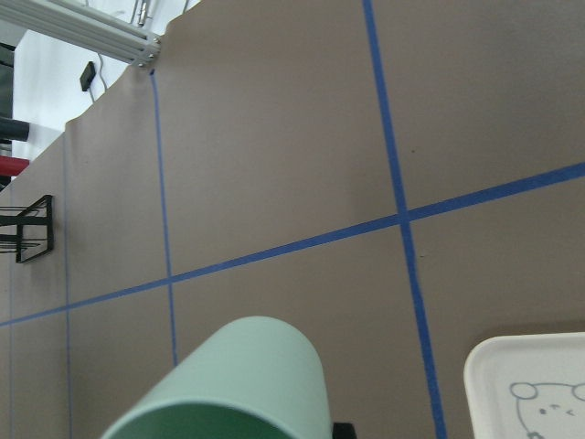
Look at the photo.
Give me the depth of the spot at 376,48. (in m) Digits only. Answer: 0.43
Ranking the spot at 69,393 and the spot at 538,363 by distance from the camera, which comes out farther? Answer: spot at 69,393
From this vantage point, how far off is the spot at 515,312? (in m) Digits only. Answer: 0.32
Would you say the spot at 172,69 is behind the spot at 273,198, depth-wise, from the camera's view? Reply YES or NO. Answer: YES.
If I'm looking through this camera, how far away is the spot at 404,369? (in m) Digits only. Answer: 0.38
Measure the straight-line distance from the spot at 404,369 to the spot at 69,393. (in m) Digits only. Answer: 0.81
